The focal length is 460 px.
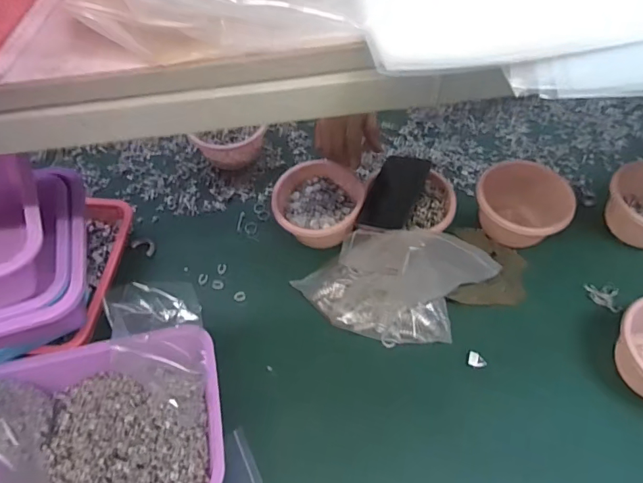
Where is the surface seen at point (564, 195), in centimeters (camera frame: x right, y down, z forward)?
(39.5, -7.4, 75.1)

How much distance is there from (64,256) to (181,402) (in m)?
0.225

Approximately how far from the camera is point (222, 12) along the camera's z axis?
0.943ft

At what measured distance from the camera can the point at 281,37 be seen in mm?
305

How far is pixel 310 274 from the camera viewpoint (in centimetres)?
74.6

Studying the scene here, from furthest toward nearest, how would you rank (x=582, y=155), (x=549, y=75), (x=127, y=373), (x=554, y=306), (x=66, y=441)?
(x=582, y=155)
(x=554, y=306)
(x=127, y=373)
(x=66, y=441)
(x=549, y=75)

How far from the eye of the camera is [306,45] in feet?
1.021

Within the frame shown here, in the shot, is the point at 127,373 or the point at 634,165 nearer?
the point at 127,373

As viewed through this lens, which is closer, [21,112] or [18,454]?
[21,112]

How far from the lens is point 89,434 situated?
0.537 metres

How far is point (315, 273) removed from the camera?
0.744m

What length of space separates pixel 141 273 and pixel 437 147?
1.953ft

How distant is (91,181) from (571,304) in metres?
0.877

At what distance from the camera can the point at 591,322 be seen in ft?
2.424

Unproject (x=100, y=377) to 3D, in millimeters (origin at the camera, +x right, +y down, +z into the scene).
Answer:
(-298, 183, 621)

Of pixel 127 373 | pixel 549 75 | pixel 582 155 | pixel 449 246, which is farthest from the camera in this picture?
pixel 582 155

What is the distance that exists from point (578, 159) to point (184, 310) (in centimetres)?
76.6

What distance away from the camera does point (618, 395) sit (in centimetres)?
67.3

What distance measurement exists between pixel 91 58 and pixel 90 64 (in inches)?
0.44

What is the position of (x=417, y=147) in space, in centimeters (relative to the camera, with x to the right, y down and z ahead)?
(18.8, -18.4, 90.8)

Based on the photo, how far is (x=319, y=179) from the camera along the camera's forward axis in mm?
789

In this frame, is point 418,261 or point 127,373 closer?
point 127,373

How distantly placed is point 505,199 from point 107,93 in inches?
26.62
